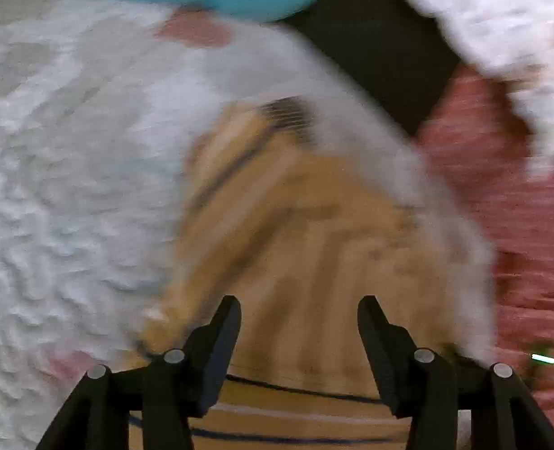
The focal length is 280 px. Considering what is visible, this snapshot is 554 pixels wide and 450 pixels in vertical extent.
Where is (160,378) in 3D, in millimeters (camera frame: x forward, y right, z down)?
(65, -34, 43)

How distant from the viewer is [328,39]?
381 mm

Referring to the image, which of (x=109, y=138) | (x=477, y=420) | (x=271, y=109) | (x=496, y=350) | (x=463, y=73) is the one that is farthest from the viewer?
(x=496, y=350)

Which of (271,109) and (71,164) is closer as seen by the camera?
(71,164)

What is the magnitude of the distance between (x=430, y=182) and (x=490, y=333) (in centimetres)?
39.8

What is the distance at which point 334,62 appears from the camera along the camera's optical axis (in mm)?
409

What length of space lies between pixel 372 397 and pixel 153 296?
19.9cm

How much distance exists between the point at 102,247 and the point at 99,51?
171 mm

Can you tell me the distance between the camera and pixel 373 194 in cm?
29.3

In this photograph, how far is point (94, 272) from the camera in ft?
0.441

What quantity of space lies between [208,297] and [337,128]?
0.264 m

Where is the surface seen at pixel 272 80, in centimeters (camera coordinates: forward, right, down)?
(28.4, -0.8, -16.3)

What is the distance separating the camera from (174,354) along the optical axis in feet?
0.247

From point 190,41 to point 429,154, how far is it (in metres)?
0.487

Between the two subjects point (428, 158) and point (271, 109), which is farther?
point (428, 158)

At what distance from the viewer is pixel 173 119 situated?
0.660 feet

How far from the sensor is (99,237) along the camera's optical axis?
143 mm

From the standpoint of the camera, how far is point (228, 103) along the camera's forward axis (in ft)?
0.786

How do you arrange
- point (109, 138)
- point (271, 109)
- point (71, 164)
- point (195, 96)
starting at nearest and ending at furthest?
point (71, 164), point (109, 138), point (195, 96), point (271, 109)

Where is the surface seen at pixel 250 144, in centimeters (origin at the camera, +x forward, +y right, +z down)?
(22.0, -2.2, -6.5)

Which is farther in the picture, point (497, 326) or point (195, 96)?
point (497, 326)

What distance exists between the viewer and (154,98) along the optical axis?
195mm

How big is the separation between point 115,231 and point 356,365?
205 millimetres
